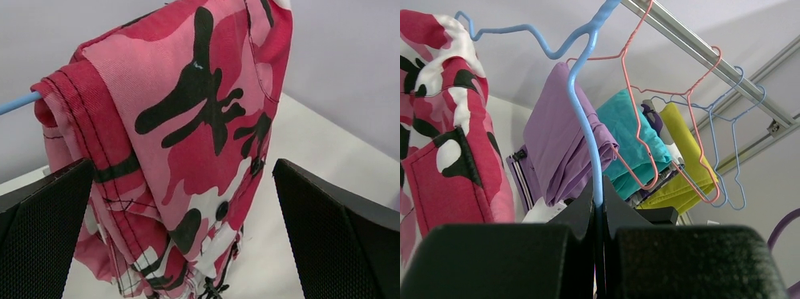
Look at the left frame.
The picture puts the pink-red trousers @ column 198, row 96 at a depth of 8 in.
